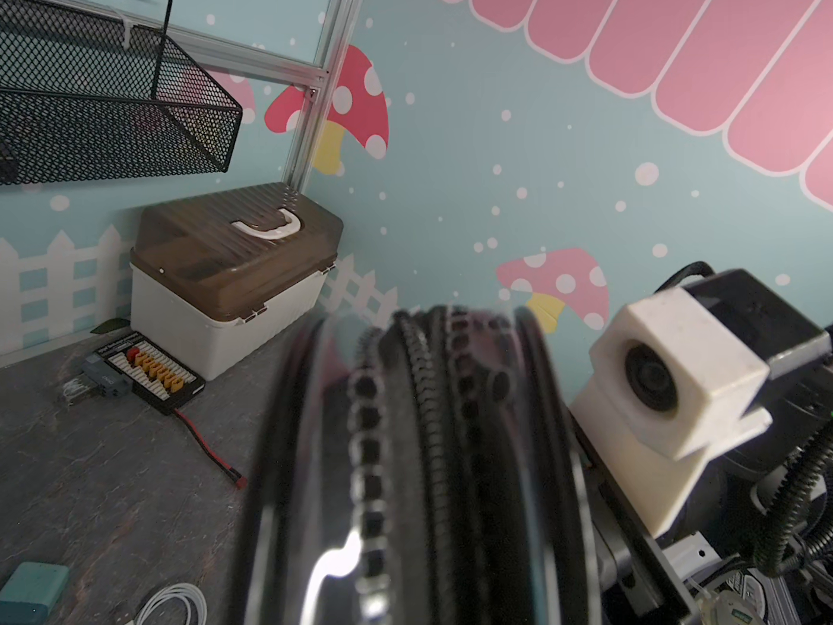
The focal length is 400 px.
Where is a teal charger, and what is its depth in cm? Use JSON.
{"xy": [18, 612], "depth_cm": 35.3}
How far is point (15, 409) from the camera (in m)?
0.49
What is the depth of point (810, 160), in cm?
51.0
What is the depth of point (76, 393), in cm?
52.4
